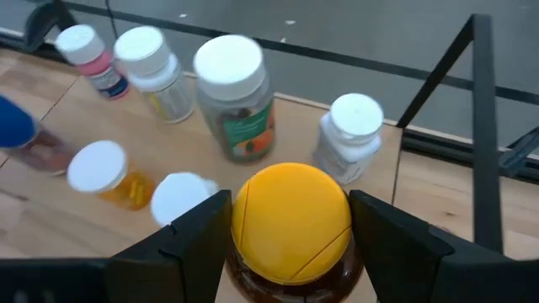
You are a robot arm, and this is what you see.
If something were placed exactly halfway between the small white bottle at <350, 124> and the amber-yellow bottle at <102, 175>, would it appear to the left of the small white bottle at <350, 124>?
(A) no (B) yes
B
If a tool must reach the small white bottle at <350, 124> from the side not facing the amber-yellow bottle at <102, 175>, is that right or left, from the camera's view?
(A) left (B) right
B
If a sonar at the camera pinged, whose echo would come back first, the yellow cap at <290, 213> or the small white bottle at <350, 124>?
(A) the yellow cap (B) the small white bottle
A
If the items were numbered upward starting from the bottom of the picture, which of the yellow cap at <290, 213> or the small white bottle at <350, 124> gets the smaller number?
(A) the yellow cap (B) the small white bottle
A
